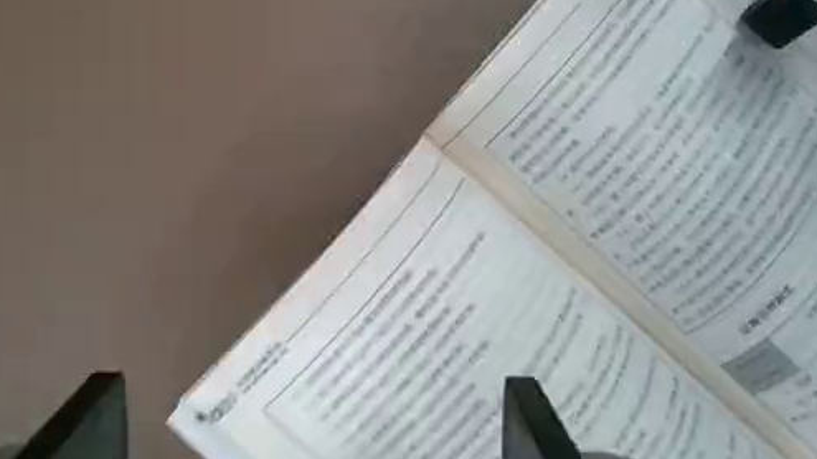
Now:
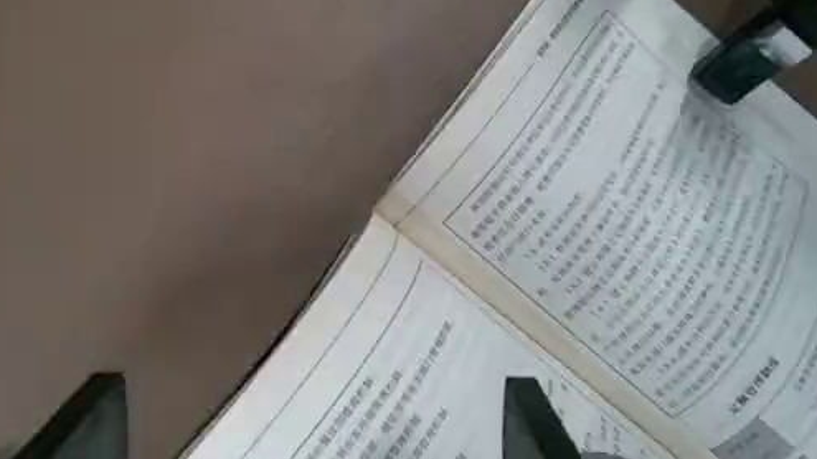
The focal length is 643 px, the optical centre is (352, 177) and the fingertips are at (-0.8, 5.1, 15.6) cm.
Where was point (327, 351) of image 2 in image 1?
[373, 248]
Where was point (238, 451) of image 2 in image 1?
[297, 323]
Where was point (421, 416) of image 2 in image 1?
[451, 308]
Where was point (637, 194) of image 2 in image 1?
[670, 129]
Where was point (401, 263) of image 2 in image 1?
[443, 180]
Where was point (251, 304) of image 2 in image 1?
[313, 210]
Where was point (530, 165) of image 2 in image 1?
[568, 98]
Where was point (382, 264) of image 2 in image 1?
[425, 180]
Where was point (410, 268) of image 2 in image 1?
[451, 184]
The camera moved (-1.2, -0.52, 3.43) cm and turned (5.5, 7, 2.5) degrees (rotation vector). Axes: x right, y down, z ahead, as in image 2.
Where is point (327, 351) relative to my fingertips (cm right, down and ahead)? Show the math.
Match in image 1: (373, 248)
Lens distortion: small
Without the rotation = (373, 248) rotated by (-5.5, -7, -2.5) degrees = (298, 312)
Parallax in y = 312 − 351 = -39 px
Pixels from centre = 312 − 177 = 135 px
Depth = (focal length × move down − pixels from centre × move ahead) ÷ parallax = (643 × (-0.52) − 135 × 3.43) ÷ (-39) = (-334.36 − 463.05) ÷ (-39) = -797.41 ÷ (-39) = 20.4 cm
Right of the camera = (x − centre x) × depth ÷ focal length = (327 − 352) × 20.4 ÷ 643 = -0.8 cm
Down from the camera = (y − centre y) × depth ÷ focal length = (351 − 177) × 20.4 ÷ 643 = 5.5 cm
Offset = (right, down, depth) − fingertips = (-0.8, 5.5, 20.4) − (-0.8, 5.1, 15.6) = (0.0, 0.4, 4.8) cm
Would the fingertips close on that exact spot? no
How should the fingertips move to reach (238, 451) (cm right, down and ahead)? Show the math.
Match in image 1: (297, 323)
Lens distortion: small
Without the rotation = (297, 323) rotated by (-5.5, -7, -2.5) degrees = (222, 397)
Parallax in y = 397 − 451 = -54 px
Pixels from centre = 397 − 177 = 220 px
Depth = (focal length × move down − pixels from centre × move ahead) ÷ parallax = (643 × (-0.52) − 220 × 3.43) ÷ (-54) = (-334.36 − 754.6) ÷ (-54) = -1088.96 ÷ (-54) = 20.2 cm
Right of the camera = (x − centre x) × depth ÷ focal length = (238 − 352) × 20.2 ÷ 643 = -3.6 cm
Down from the camera = (y − centre y) × depth ÷ focal length = (451 − 177) × 20.2 ÷ 643 = 8.6 cm
Offset = (right, down, depth) − fingertips = (-3.6, 8.6, 20.2) − (-0.8, 5.1, 15.6) = (-2.8, 3.5, 4.6) cm
Would the fingertips close on that exact spot? no
